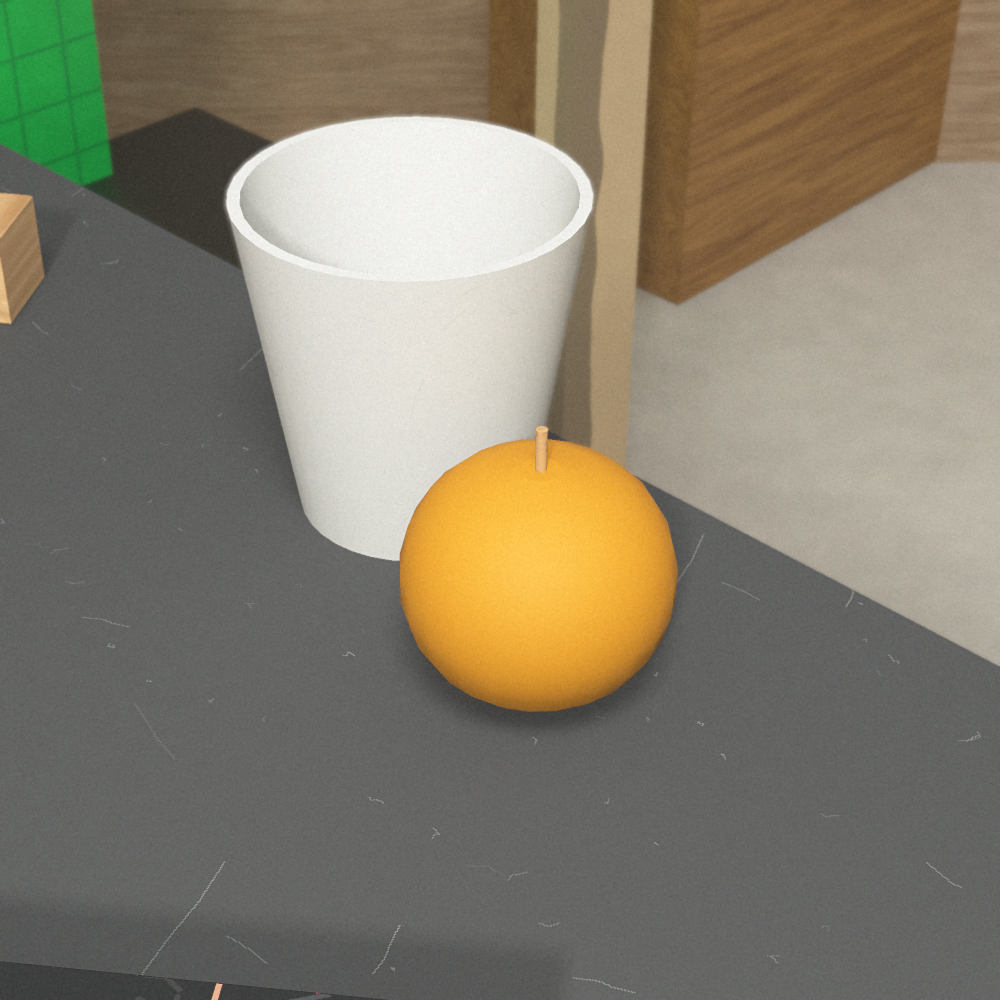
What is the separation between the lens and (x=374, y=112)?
8.479ft

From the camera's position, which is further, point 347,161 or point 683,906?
point 347,161

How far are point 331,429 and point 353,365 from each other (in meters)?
0.023

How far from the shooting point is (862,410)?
2165 millimetres

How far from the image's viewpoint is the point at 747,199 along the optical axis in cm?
236.8

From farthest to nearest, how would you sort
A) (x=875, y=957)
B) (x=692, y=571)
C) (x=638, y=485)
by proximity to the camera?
(x=692, y=571) > (x=638, y=485) > (x=875, y=957)

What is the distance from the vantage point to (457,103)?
2587 mm

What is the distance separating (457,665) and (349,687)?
0.128ft

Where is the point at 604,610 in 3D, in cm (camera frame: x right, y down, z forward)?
(2.2, 2.3, 38.6)

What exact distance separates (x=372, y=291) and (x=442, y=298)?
0.60 inches

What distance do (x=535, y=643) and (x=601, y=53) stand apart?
4.363 ft

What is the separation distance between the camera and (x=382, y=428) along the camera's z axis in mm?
433

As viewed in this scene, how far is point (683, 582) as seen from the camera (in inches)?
17.98

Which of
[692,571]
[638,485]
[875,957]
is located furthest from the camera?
[692,571]

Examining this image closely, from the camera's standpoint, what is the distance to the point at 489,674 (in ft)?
1.286

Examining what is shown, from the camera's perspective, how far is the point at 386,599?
45.0 cm

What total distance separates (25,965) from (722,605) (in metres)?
0.194

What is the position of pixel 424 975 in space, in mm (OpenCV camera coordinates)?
(-14, 91, 357)

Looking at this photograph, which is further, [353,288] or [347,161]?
[347,161]

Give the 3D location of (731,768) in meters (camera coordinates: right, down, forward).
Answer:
(0.050, 0.058, 0.404)

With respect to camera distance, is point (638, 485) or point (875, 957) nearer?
point (875, 957)

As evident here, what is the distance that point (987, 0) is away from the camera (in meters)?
2.563
